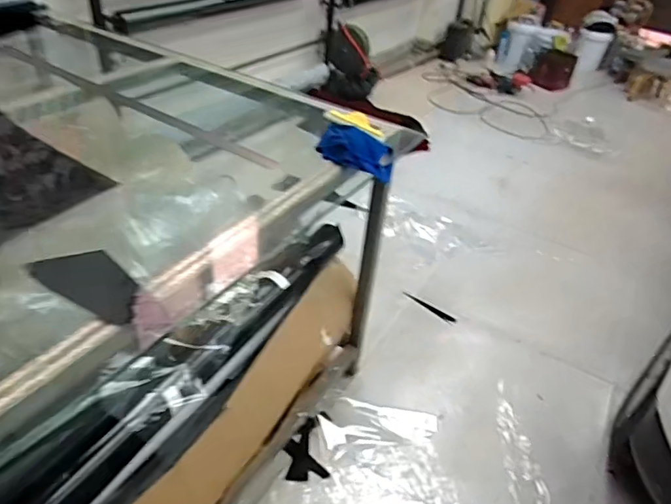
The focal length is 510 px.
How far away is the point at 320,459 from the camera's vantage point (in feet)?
4.91

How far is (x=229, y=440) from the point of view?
1.21 meters

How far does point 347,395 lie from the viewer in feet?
5.79

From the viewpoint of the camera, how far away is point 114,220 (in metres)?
1.32

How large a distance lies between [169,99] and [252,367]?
1.31 metres

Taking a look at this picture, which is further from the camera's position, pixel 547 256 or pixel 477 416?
pixel 547 256

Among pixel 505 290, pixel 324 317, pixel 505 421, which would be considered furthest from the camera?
pixel 505 290

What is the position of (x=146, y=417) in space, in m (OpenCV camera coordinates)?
(-0.389, 0.341, 1.052)

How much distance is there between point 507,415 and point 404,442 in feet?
1.16

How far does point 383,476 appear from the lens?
1469 millimetres

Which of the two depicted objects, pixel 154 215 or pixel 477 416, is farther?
pixel 477 416

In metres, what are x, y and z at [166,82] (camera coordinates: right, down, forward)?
(-0.682, -0.684, 2.063)

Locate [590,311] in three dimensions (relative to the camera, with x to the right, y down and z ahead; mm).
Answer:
(1020, 239, 2043)

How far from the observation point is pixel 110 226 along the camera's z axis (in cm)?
131.2

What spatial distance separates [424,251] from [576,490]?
1.09 m

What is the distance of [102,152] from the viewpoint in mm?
2086

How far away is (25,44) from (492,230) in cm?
205.6

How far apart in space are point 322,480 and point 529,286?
1.27 m

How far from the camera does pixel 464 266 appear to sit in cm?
230.4

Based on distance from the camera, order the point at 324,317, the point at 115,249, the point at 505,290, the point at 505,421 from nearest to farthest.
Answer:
the point at 115,249
the point at 324,317
the point at 505,421
the point at 505,290

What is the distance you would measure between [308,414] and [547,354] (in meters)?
1.02

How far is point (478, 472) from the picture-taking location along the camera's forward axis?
58.79 inches
